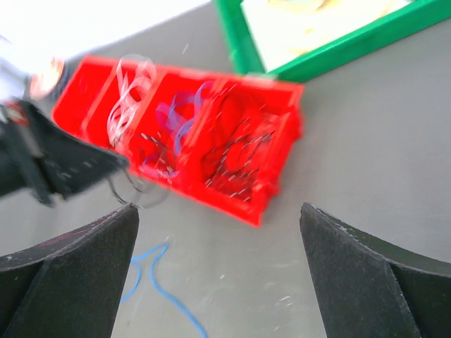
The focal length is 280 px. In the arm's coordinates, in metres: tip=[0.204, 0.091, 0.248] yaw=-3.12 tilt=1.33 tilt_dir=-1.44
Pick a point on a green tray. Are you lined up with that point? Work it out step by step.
Green tray: pixel (418, 15)
Where the gripper would land, going straight down: (299, 259)
Gap right in the image ~ 0.194 m
Gap up in the image ~ 0.285 m
Image right, in the arm's axes = (cos(yaw), sin(yaw)) = (cos(-3.12), sin(-3.12)) = (-1.000, -0.022)
Image up, in the arm's axes = (-sin(yaw), cos(yaw)) = (0.022, -1.000)
Move = gap right * image right + gap up * image up = 0.194 * (-1.000, -0.022) + 0.285 * (0.022, -1.000) = (-0.188, -0.289) m
New position = tip + move = (0.204, 0.091) + (-0.188, -0.289) = (0.016, -0.198) m
Length of the move = sqrt((-0.188)**2 + (-0.289)**2) = 0.345 m
Lined up (within 0.02 m)? 0.345 >= 0.02, so no
